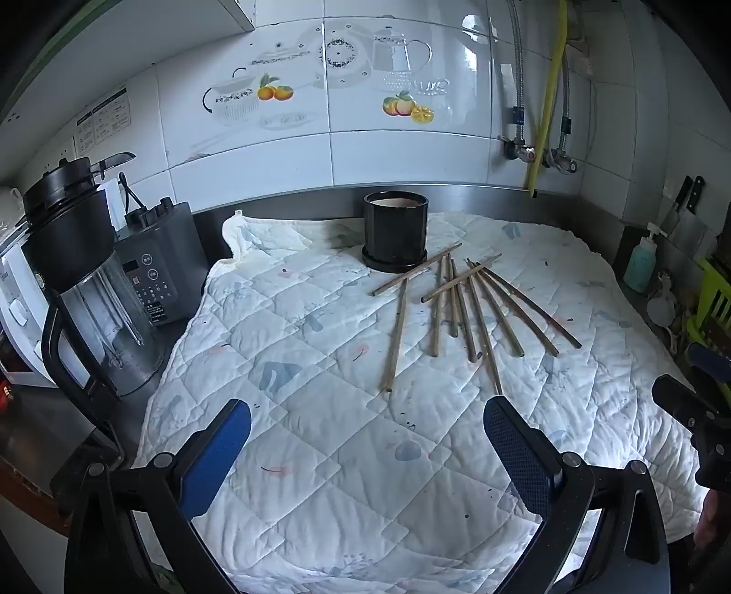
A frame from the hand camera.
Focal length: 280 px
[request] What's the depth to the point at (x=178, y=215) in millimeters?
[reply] 347 mm
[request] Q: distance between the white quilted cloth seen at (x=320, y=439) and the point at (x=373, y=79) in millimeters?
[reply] 560 mm
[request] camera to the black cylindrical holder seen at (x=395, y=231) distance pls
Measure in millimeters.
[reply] 411 mm
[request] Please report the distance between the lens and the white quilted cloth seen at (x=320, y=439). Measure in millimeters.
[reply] 234 mm
